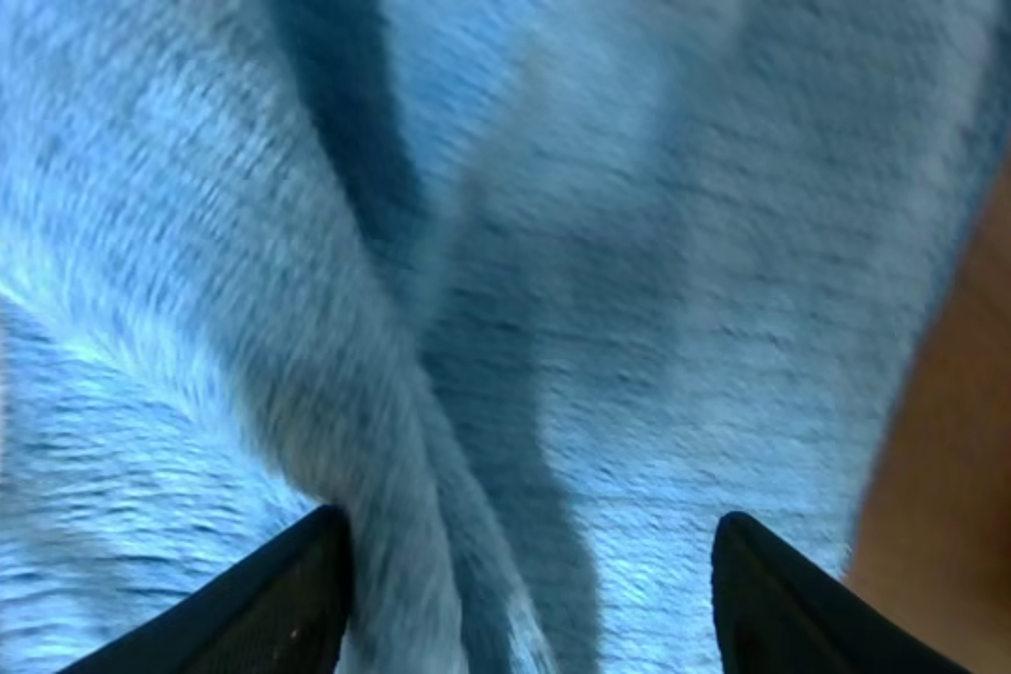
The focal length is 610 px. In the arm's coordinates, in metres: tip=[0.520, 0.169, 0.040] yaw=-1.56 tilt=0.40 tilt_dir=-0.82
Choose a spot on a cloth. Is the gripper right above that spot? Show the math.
Cloth: at (474, 268)
Where the gripper would land: (473, 460)
Offset right in the picture ≈ 0.000 m
Offset up in the picture ≈ 0.042 m
Picture right, in the arm's axes = (cos(yaw), sin(yaw)) = (cos(-1.56), sin(-1.56)) = (0.011, -1.000)
Picture up, in the arm's axes = (-sin(yaw), cos(yaw)) = (1.000, 0.011)
Move = offset right × picture right + offset up × picture up = 0.000 × (0.011, -1.000) + 0.042 × (1.000, 0.011) = (0.042, 0.000) m
Goal = tip + move = (0.520, 0.169) + (0.042, 0.000) = (0.562, 0.169) m
Distance to move = √(0.042² + 0.000²) = 0.042 m
Lined up (within 0.02 m)? 0.042 ≥ 0.02, so no
